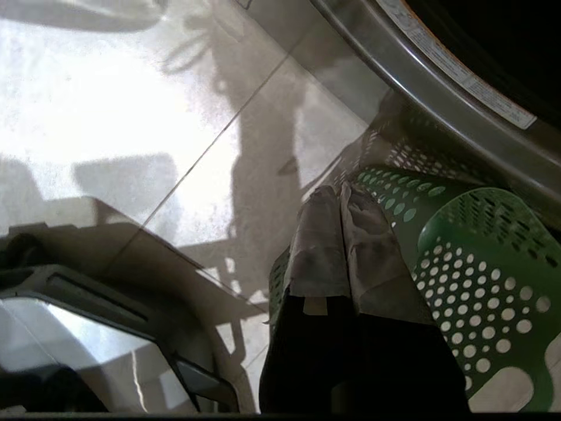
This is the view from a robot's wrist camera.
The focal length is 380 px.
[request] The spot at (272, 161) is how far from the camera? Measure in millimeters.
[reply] approximately 657 mm
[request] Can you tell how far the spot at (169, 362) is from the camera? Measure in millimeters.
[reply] approximately 478 mm
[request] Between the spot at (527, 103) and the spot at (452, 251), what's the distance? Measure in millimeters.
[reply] approximately 438 mm
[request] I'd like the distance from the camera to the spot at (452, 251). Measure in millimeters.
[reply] approximately 662 mm
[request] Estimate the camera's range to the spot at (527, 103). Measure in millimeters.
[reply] approximately 272 mm
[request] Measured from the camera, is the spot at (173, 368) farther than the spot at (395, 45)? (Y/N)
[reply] Y
